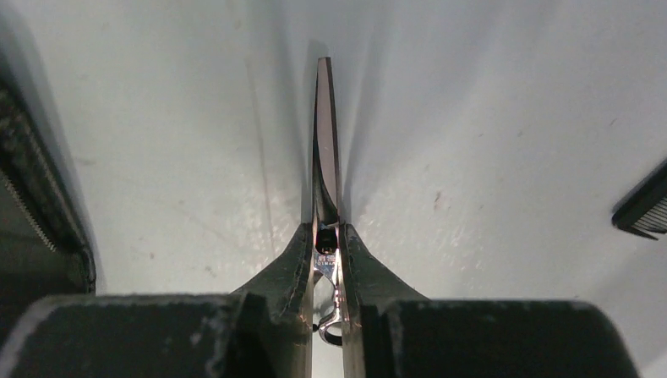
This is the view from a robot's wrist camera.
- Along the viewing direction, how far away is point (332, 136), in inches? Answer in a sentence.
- Relative to the camera, point (332, 136) sits at a depth of 4.9 in.
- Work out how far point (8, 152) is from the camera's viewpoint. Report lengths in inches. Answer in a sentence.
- In this image, the depth of point (8, 152) is roughly 4.5 in.
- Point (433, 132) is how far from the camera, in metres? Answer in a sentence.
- Measured from the camera, point (433, 132) is 0.126 m away.
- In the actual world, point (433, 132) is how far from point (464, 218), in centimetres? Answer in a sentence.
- A straight line from point (433, 132) to point (464, 218) would be 4.5 cm long.
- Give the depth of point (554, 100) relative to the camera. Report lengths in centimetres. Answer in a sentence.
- From where the picture was taken, point (554, 100) is about 12.0 cm away.
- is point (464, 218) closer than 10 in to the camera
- Yes
